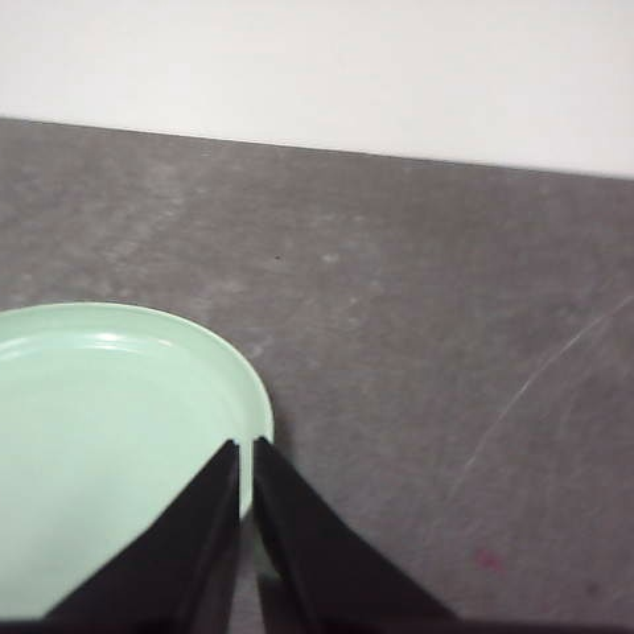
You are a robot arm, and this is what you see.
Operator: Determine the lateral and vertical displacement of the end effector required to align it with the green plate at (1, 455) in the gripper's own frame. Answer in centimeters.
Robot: left: 11.4 / down: 9.1
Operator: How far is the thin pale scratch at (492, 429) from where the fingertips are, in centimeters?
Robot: 22.7
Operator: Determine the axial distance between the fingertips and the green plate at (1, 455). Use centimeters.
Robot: 13.5
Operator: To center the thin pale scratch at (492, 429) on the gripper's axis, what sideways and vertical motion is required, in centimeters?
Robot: right: 12.8 / down: 9.5
